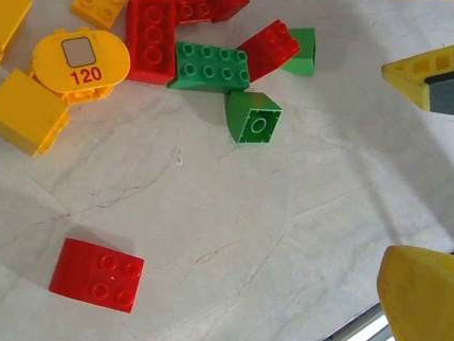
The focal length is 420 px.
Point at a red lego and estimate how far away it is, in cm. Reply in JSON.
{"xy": [93, 274], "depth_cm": 24.3}
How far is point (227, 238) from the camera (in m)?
0.304
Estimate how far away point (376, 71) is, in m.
0.432
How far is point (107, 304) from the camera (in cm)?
24.2
